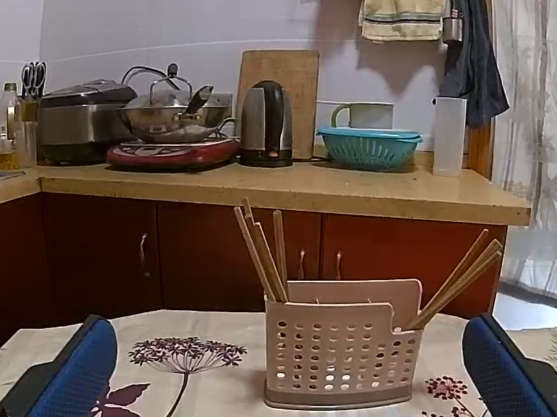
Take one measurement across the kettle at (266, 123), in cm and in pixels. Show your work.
Physical size ≈ 13.6 cm
Endpoints: (241, 123), (291, 123)
Size in the image = 291 − 241 = 50 px
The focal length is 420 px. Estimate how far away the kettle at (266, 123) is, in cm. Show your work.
Distance = focal length × physical size / size in the image = 420 × 13.6 / 50 = 114.2 cm
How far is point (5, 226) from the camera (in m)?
0.823
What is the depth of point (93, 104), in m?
1.089
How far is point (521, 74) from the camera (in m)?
1.361
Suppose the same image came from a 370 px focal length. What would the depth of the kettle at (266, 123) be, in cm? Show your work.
Distance = focal length × physical size / size in the image = 370 × 13.6 / 50 = 100.6 cm
